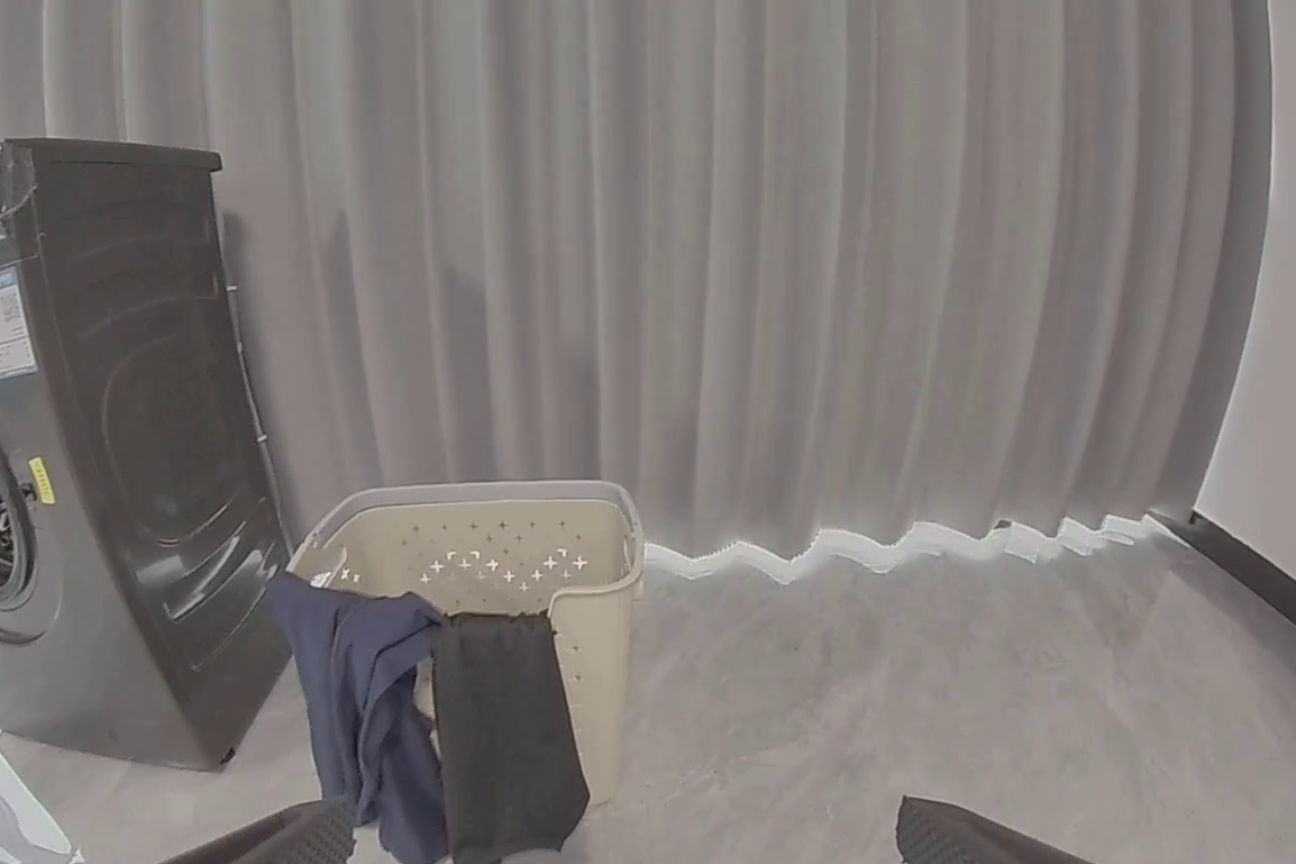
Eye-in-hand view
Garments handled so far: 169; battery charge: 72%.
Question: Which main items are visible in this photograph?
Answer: Basket, two garments, front-loading appliance, curtain, gripper tips

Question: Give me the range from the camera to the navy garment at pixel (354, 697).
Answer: 0.526 meters.

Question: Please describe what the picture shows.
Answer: A laundry basket with dark clothes draped over its edge stands on a grey floor beside a dark front-loading machine, with a long curtain behind.

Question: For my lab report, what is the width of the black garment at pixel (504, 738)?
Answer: 0.141 meters.

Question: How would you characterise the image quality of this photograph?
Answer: Muted colours, low contrast and slightly soft

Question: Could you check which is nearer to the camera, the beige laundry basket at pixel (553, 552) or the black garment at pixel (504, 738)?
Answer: The black garment.

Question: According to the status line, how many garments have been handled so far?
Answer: A total of 169 garments have been handled so far.

